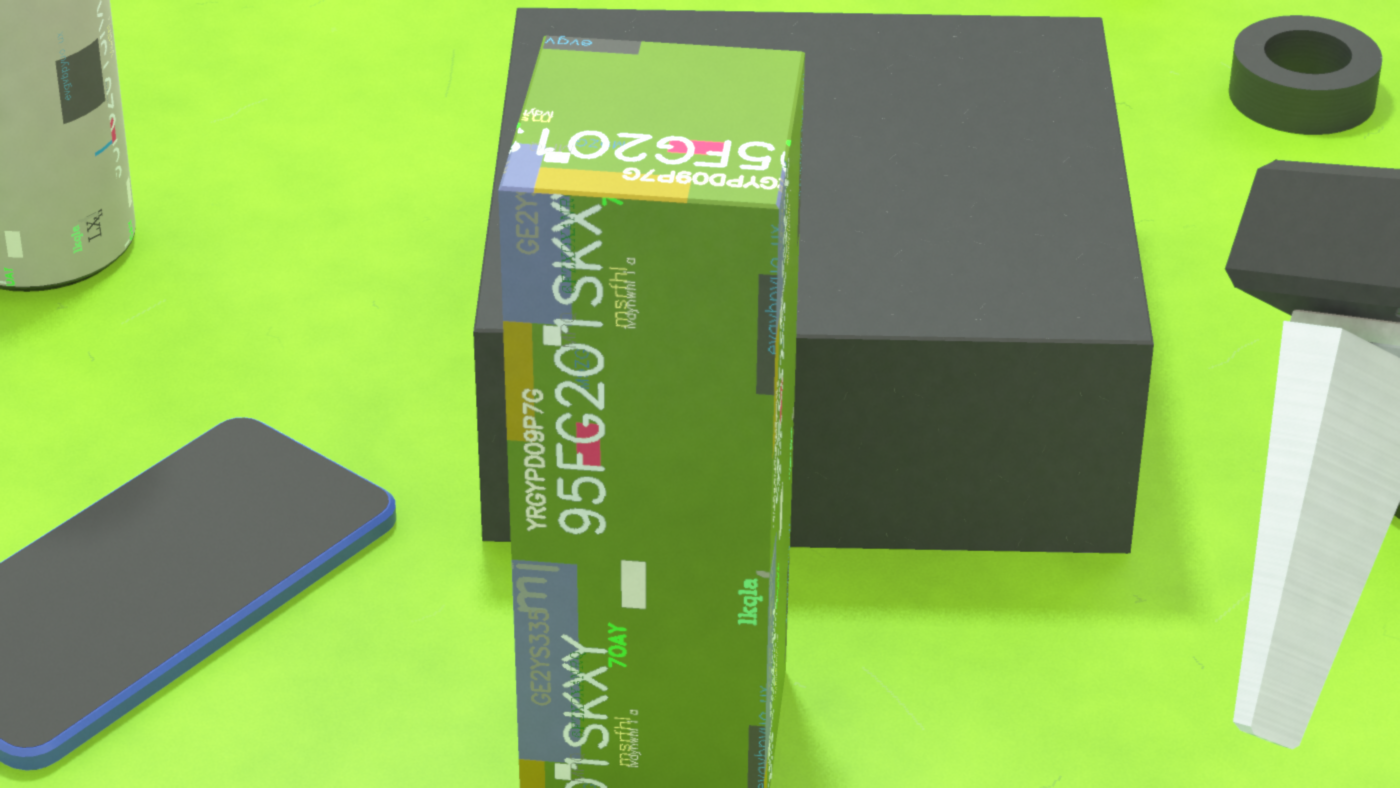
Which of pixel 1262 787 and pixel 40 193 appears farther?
pixel 40 193

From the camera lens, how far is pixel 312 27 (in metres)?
1.225

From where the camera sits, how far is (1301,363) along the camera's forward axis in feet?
2.428

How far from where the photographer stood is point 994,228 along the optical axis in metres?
0.974

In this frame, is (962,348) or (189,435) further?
(189,435)

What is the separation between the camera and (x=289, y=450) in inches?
39.35

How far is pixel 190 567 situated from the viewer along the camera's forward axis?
0.953m

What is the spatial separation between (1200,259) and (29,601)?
0.415 meters

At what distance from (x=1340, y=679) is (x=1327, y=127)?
11.82 inches

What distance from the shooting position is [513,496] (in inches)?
31.92

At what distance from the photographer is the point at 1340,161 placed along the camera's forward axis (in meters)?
1.154

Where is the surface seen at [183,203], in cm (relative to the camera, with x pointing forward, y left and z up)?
(112.6, 18.1, 6.7)

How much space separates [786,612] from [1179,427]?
0.590 ft

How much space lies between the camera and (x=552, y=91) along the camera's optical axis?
79.1cm

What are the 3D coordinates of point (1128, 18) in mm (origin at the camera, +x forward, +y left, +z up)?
(1235, -164, 144)

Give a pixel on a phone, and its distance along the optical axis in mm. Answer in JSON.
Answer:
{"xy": [167, 578], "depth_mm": 949}

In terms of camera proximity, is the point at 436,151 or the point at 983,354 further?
the point at 436,151

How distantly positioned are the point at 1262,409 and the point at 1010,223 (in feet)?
0.388
